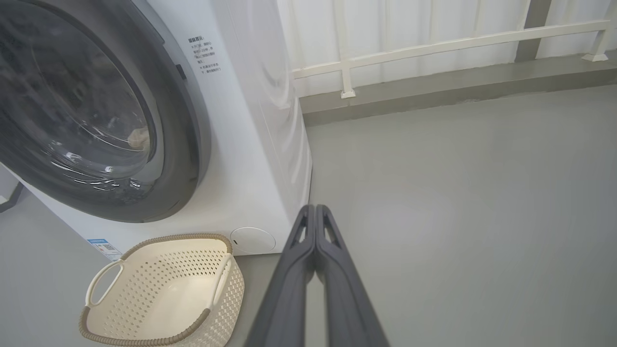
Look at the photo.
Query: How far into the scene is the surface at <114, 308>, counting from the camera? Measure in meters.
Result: 0.51 meters
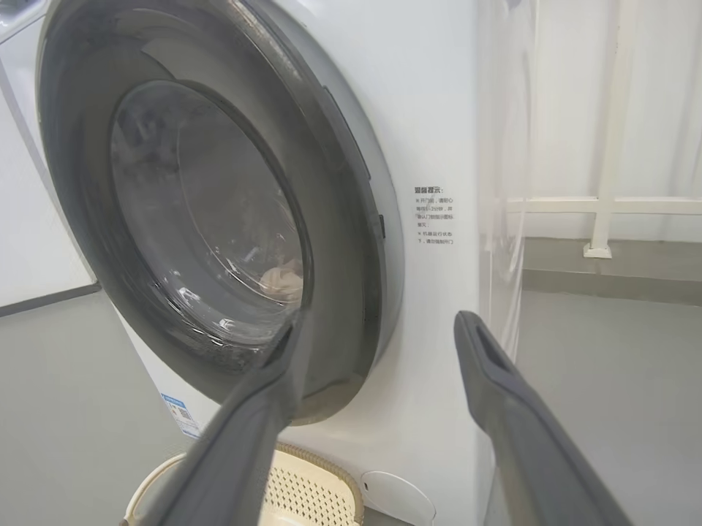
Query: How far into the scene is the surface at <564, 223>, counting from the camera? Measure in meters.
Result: 1.17 meters
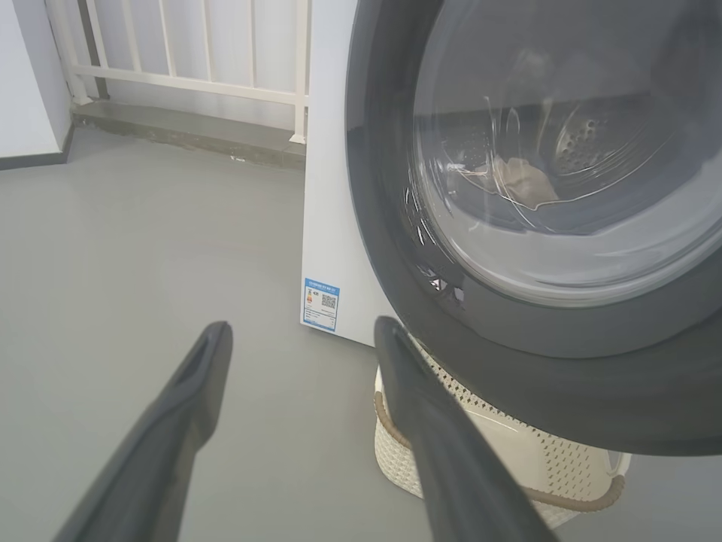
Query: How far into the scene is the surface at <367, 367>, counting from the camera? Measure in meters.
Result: 0.69 meters
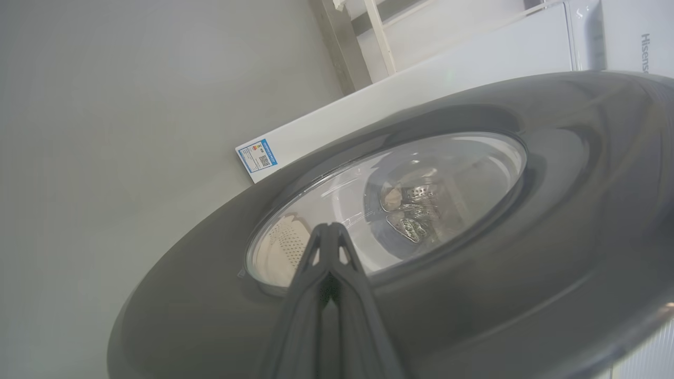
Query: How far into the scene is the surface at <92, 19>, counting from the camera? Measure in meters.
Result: 0.49 meters
